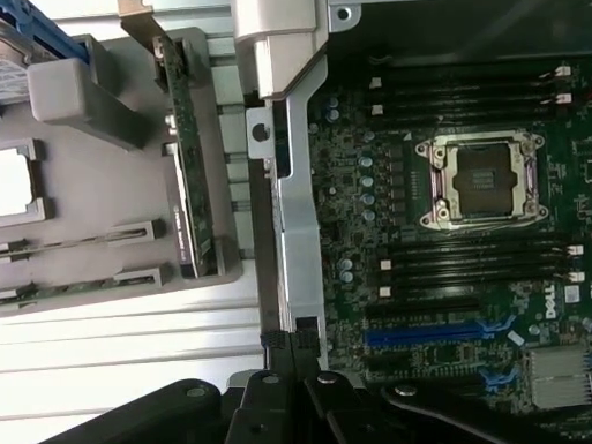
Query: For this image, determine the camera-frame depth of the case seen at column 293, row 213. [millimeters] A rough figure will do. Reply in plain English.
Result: The case seen at column 293, row 213 appears at a camera distance of 209 mm.
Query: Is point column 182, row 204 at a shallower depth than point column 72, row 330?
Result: yes
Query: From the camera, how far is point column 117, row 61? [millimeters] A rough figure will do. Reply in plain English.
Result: The distance between the camera and point column 117, row 61 comes out to 348 mm.
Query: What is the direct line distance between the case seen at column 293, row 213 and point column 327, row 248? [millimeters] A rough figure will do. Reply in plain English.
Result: The estimated distance from point column 327, row 248 to the case seen at column 293, row 213 is 150 mm.
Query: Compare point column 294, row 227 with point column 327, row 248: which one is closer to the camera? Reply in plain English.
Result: Looking at point column 294, row 227 and point column 327, row 248, the camera sits closer to point column 294, row 227.
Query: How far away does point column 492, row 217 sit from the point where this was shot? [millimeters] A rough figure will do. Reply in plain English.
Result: Point column 492, row 217 sits 361 mm from the camera.
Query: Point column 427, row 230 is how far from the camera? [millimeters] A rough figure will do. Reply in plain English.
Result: The distance between the lens and point column 427, row 230 is 360 mm.
